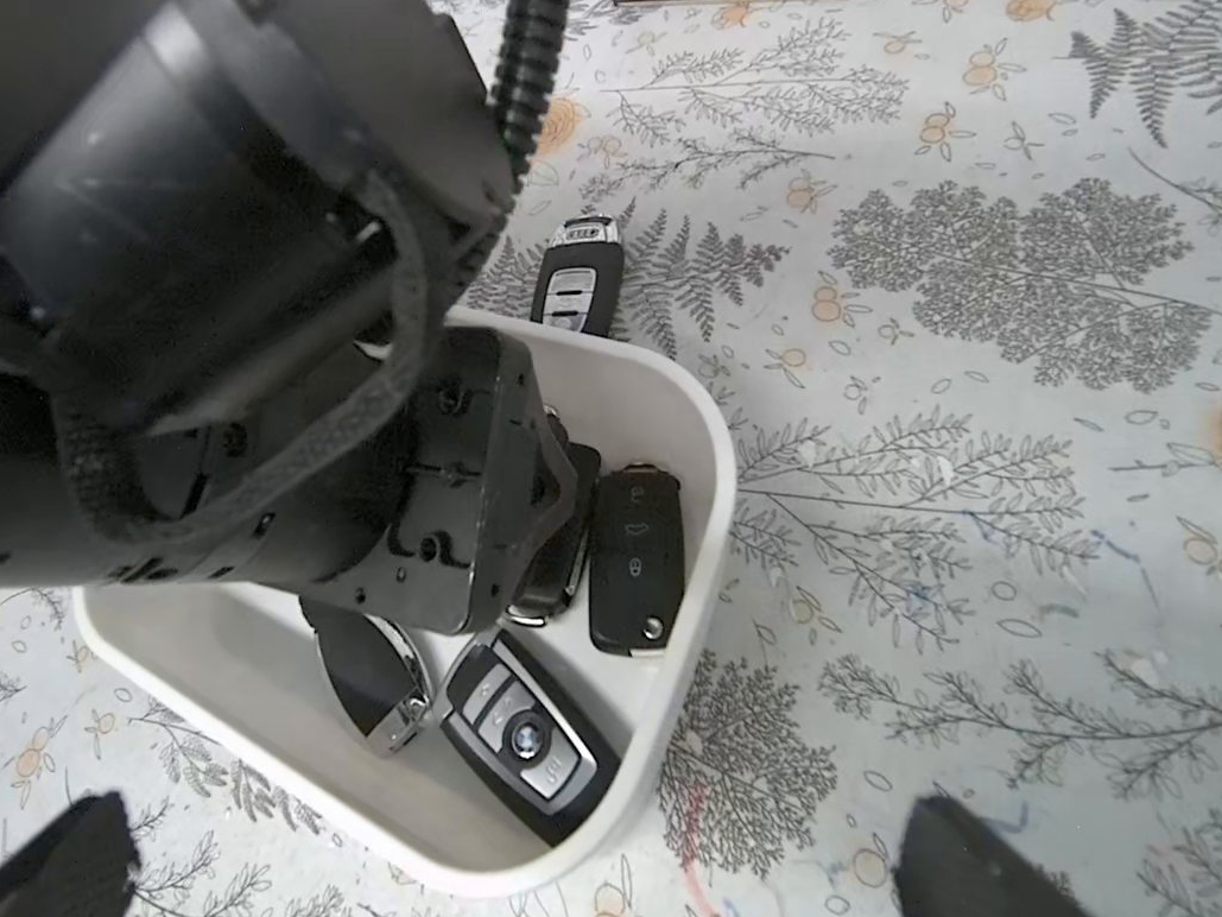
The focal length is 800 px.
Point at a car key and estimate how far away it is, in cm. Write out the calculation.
Location: (519, 729)
Opposite edges: (479, 773), (568, 697)
Span in pixels = sqrt((568 - 479)^2 + (773 - 697)^2) = 117 px
Actual span: about 3.8 cm
Distance from the camera = focal length * actual span / span in pixels = 800 * 3.8 / 117 = 26.0 cm
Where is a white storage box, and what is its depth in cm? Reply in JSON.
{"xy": [654, 412], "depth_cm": 29.3}
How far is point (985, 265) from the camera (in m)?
0.314
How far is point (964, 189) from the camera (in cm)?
33.4
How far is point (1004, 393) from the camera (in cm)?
28.8
